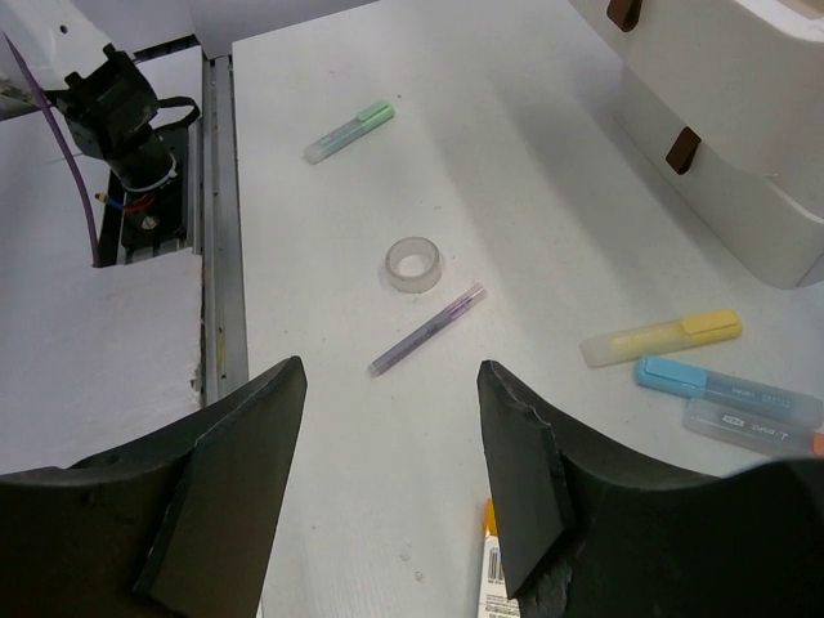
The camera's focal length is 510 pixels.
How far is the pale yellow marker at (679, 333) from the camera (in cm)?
37.0
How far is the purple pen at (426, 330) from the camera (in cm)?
44.1
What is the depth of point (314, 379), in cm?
42.1
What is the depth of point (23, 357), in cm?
48.4
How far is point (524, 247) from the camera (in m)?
0.461
